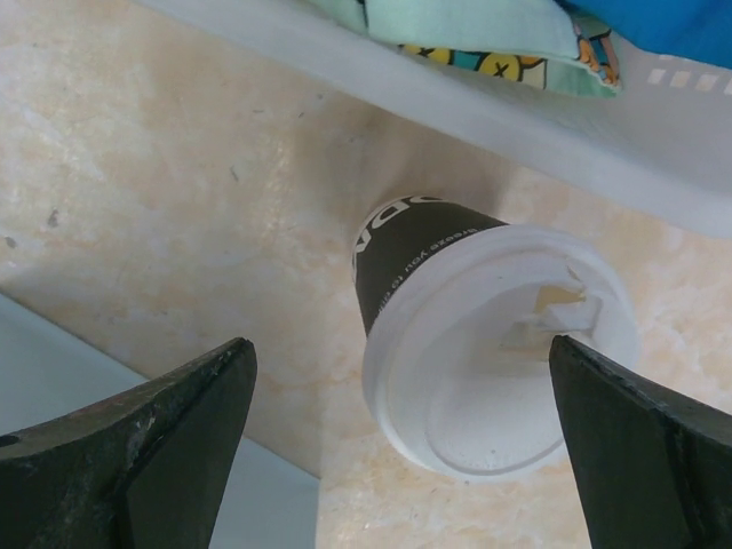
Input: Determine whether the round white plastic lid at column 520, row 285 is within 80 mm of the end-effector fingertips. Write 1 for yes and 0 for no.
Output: 1
